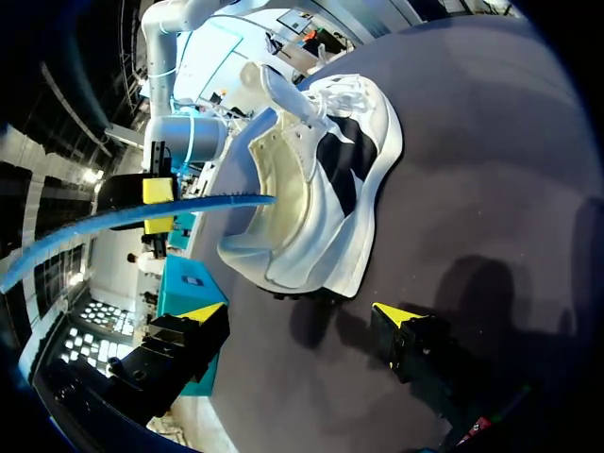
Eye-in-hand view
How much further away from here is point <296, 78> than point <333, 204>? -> approx. 2838 millimeters
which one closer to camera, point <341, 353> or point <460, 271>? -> point <460, 271>
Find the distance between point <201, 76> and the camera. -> approx. 1740 millimeters
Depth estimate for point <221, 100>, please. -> approx. 3086 millimeters
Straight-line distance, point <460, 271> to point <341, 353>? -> approx. 132 millimeters
